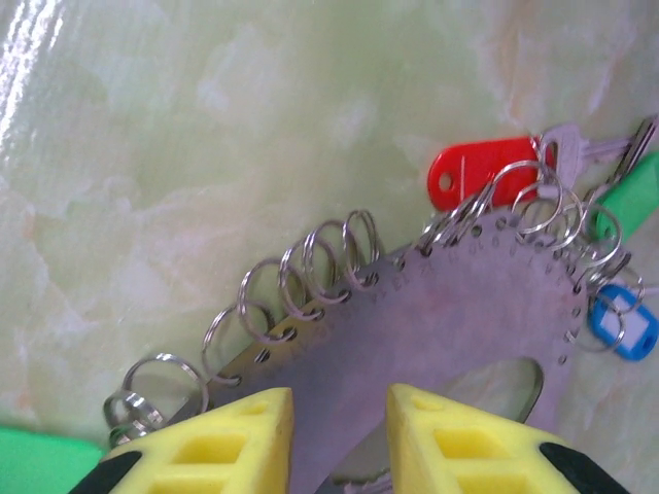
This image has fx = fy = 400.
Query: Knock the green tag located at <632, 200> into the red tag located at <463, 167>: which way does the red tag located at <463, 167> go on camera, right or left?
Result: left
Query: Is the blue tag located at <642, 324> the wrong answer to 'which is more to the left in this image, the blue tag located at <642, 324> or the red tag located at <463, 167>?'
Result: yes
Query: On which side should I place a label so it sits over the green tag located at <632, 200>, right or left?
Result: right
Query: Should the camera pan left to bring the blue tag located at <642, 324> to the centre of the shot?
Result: no
